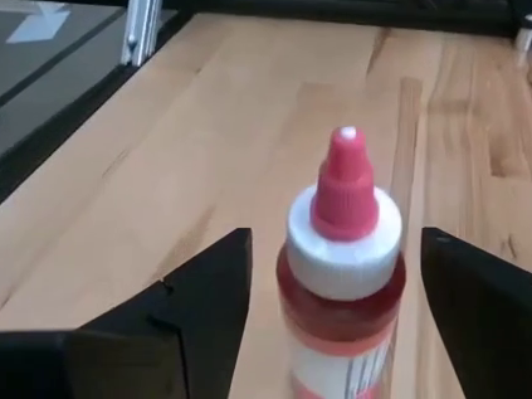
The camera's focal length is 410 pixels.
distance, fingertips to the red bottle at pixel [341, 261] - 0.8 in
